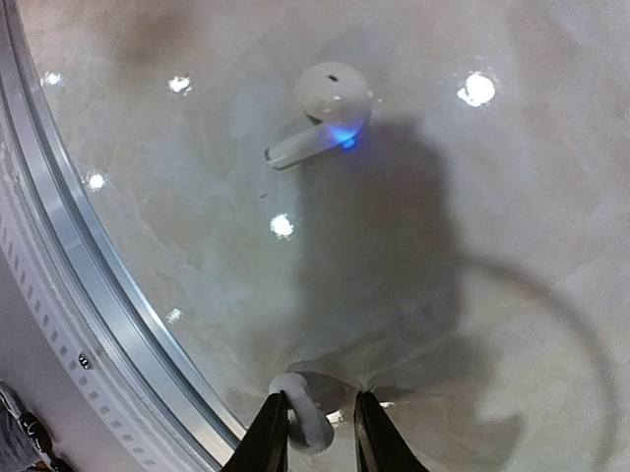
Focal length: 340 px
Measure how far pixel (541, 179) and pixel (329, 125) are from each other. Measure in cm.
5.3
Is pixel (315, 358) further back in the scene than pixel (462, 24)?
Yes.
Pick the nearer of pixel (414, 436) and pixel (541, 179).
pixel (541, 179)
